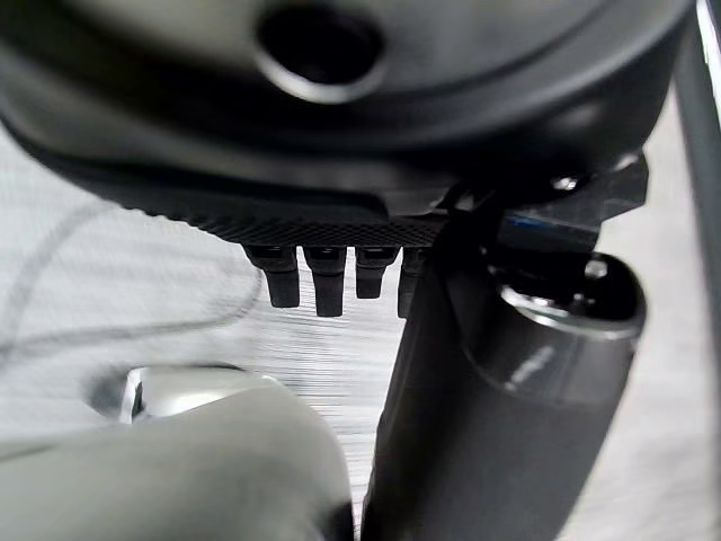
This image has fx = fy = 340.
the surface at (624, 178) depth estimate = 65 millimeters
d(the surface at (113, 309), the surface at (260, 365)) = 210 millimeters
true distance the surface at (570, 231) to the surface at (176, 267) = 538 millimeters
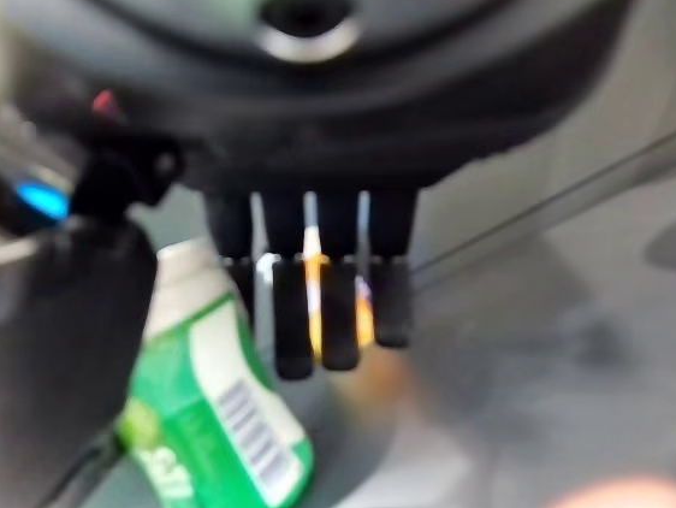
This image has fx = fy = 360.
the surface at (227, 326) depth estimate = 103 millimeters
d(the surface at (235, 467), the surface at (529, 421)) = 80 millimeters
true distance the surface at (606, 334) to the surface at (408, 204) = 71 millimeters
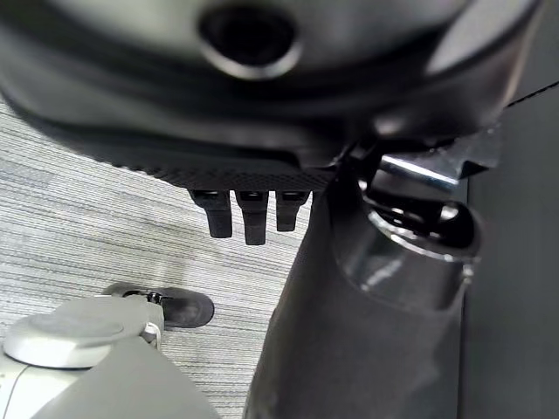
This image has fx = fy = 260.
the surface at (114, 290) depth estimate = 497 millimeters
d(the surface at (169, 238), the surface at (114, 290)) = 131 millimeters
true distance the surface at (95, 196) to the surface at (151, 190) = 96 millimeters
